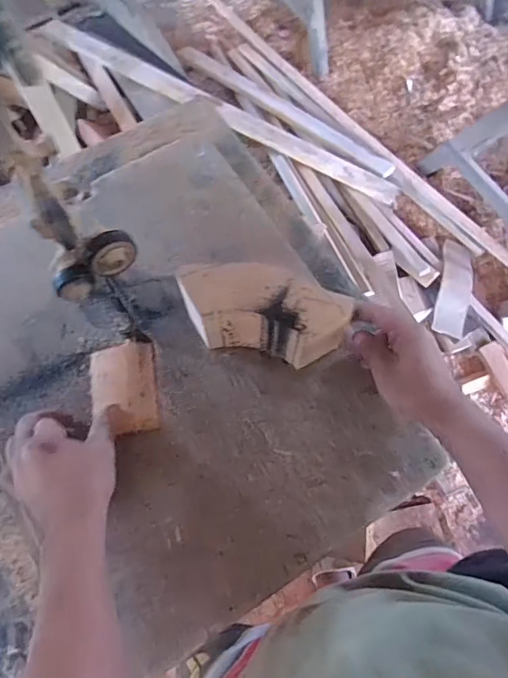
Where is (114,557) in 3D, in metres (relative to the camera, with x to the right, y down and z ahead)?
(-0.142, 0.222, 0.476)

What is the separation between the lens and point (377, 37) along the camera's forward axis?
1.666 metres

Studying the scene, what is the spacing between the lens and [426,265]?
1.354 m

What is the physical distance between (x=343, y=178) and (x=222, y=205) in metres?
0.922

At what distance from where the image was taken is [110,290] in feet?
1.912

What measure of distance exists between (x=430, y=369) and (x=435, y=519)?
996 mm

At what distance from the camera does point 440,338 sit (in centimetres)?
136.6

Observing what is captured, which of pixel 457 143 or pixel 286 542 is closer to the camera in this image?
pixel 286 542

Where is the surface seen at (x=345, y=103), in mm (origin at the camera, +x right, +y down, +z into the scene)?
(329, -843, 1681)

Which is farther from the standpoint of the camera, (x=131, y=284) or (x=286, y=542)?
(x=131, y=284)

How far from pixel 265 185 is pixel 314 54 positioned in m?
1.280

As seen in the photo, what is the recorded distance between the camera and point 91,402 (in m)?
0.537

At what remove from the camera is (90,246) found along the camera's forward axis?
42.0cm

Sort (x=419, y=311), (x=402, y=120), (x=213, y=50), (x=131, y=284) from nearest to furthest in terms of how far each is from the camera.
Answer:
1. (x=131, y=284)
2. (x=419, y=311)
3. (x=402, y=120)
4. (x=213, y=50)

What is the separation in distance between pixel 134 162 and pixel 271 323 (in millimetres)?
346

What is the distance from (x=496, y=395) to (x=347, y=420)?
101.0cm

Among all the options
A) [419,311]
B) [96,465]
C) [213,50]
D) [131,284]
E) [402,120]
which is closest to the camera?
[96,465]

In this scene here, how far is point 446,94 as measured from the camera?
161.8 centimetres

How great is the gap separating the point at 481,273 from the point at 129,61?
1.325 m

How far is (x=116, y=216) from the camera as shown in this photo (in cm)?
62.4

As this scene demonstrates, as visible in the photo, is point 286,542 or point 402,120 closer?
point 286,542

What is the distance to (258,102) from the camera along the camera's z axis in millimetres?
1639

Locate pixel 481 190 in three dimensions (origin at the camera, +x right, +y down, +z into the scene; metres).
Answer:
(0.677, -0.442, 1.398)
